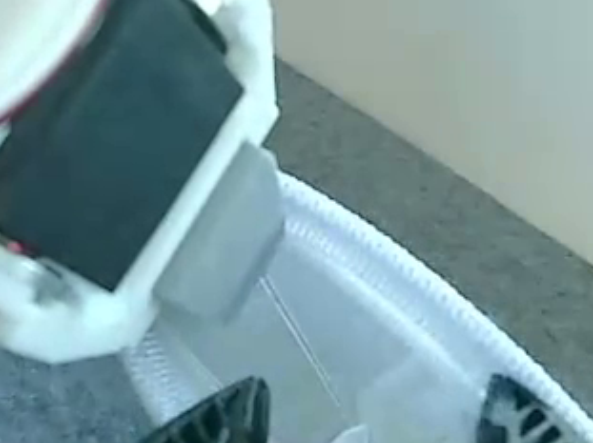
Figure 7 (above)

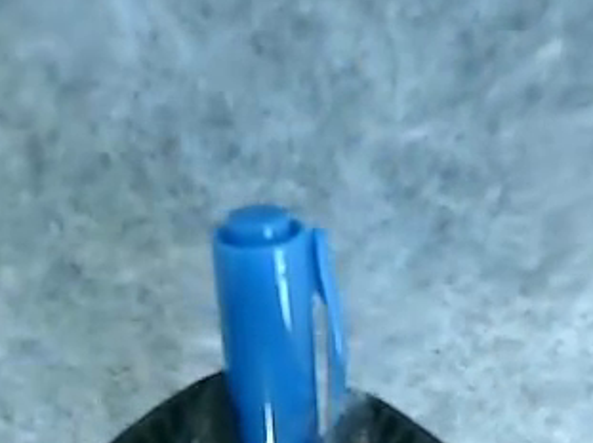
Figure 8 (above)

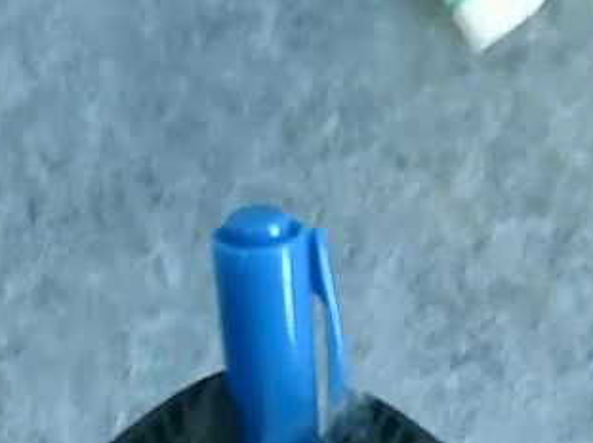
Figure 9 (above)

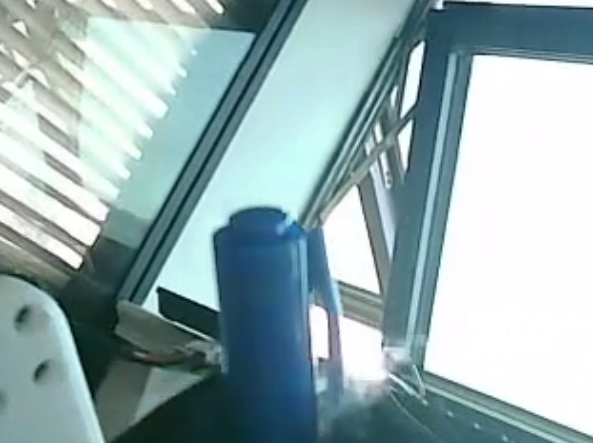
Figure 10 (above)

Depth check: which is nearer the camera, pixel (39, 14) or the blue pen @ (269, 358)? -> The blue pen @ (269, 358)
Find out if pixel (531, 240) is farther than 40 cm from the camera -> Yes
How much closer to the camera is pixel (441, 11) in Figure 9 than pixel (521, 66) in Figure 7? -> 26.3 cm
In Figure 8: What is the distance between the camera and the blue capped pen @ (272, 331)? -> 11.0 cm
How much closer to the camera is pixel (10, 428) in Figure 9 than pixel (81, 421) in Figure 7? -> 11.9 cm
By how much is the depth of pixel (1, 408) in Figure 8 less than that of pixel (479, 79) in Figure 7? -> 36.7 cm
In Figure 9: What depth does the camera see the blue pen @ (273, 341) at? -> 11.1 cm
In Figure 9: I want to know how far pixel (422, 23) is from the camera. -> 22.6 cm
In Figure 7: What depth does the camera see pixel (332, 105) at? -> 55.7 cm
